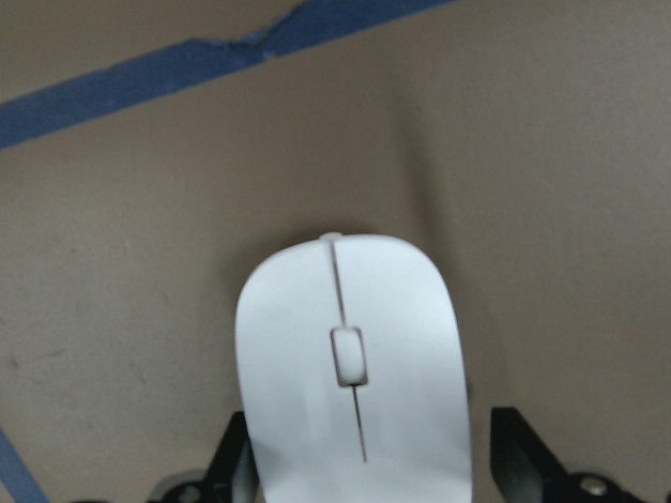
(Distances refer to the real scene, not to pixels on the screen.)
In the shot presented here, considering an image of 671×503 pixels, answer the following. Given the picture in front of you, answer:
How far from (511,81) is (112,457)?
0.159 m

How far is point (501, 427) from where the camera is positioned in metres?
0.137

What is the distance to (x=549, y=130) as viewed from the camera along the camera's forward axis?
0.416 ft

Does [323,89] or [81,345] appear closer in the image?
[323,89]

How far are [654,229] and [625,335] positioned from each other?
0.111 ft

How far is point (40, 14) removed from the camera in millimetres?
112

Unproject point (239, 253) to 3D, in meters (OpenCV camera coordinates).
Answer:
(-0.026, 0.000, 0.134)

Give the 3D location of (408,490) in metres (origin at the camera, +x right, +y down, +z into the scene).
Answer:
(0.020, 0.065, 0.134)

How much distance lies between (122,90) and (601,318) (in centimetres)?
14.6

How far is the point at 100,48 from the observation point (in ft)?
0.378

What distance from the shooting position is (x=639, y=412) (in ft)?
0.526

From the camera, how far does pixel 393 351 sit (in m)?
0.124

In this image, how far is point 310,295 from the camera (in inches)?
4.79

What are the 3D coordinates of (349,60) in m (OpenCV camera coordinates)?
(0.003, -0.046, 0.119)

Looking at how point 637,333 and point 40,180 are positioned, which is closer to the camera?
point 40,180

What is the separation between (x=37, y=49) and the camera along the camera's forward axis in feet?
0.376

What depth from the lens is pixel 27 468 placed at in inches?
6.13

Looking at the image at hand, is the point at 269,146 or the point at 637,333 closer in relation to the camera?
the point at 269,146

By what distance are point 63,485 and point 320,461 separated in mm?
90
